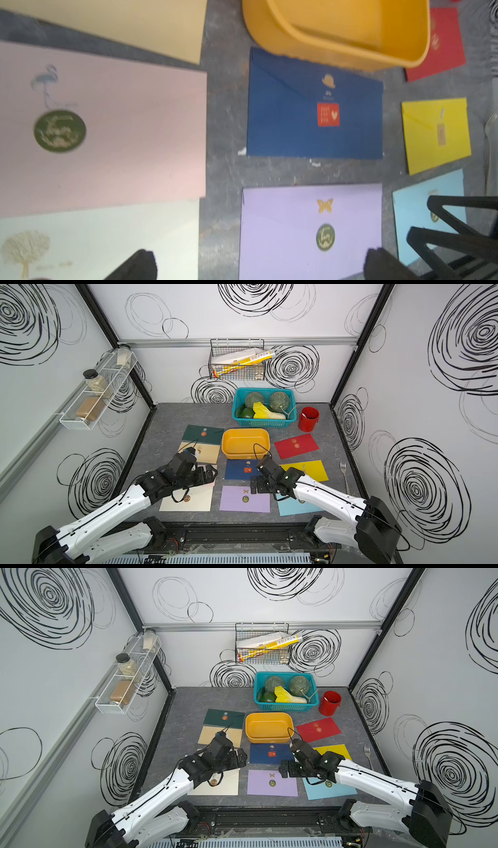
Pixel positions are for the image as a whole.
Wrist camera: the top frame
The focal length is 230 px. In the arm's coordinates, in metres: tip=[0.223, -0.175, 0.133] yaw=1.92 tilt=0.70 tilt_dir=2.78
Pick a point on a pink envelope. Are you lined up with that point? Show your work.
Pink envelope: pixel (133, 135)
Spot straight below the gripper: (192, 194)
Offset right in the image ≈ -0.048 m
Offset up in the image ≈ 0.050 m
Image right, in the arm's axes = (cos(yaw), sin(yaw)) = (cos(1.92), sin(1.92)) = (-0.342, 0.940)
Image up, in the arm's axes = (-sin(yaw), cos(yaw)) = (-0.940, -0.342)
Move = offset right × image right + offset up × image up = -0.048 × (-0.342, 0.940) + 0.050 × (-0.940, -0.342) = (-0.031, -0.062) m
Target = tip + move = (0.223, -0.175) + (-0.031, -0.062) = (0.192, -0.237) m
Distance to move = √((-0.031)² + (-0.062)²) = 0.069 m
Lined up (within 0.02 m)? 0.069 ≥ 0.02, so no
